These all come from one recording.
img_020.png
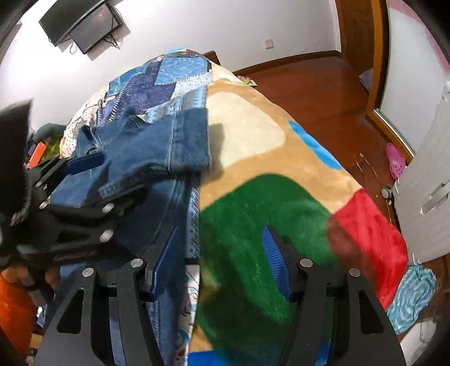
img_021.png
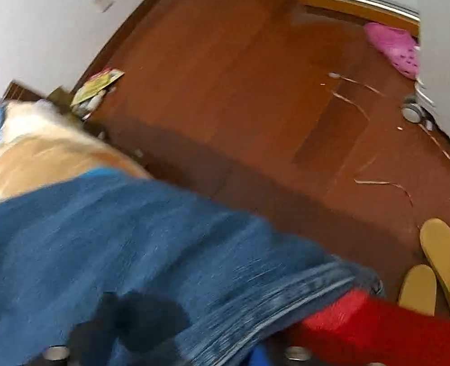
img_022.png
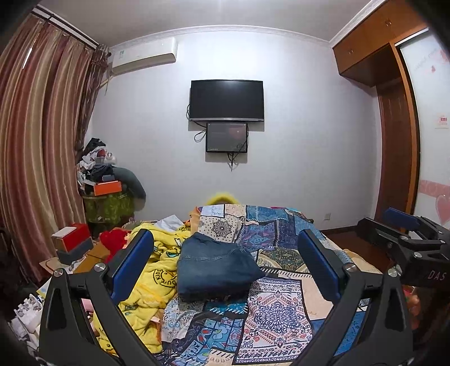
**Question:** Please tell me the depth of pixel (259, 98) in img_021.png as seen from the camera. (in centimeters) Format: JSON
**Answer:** {"result_cm": 80.8}

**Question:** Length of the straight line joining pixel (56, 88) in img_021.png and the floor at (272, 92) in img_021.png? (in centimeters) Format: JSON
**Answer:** {"result_cm": 118.2}

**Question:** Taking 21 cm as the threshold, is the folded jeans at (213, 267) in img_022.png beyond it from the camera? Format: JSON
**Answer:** {"result": true}

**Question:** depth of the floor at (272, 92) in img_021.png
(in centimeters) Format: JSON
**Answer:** {"result_cm": 79.6}

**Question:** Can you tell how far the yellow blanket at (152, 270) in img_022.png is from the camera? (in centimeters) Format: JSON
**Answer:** {"result_cm": 51.4}

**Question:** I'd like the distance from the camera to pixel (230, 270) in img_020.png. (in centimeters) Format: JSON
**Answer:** {"result_cm": 13.9}

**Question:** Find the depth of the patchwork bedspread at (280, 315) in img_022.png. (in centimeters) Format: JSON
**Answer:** {"result_cm": 33.2}

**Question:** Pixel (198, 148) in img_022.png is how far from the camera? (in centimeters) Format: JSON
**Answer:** {"result_cm": 169.8}

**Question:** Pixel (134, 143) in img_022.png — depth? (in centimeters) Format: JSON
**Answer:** {"result_cm": 167.3}

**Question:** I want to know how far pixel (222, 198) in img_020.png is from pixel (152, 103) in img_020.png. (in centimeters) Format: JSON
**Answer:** {"result_cm": 43.3}

